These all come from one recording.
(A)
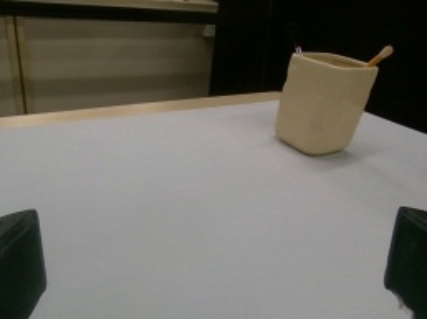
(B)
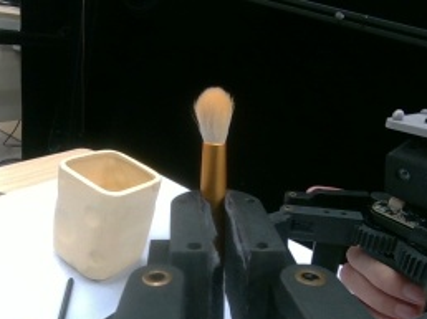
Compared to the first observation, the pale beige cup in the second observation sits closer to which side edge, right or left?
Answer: left
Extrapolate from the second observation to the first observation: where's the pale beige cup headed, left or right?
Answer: right
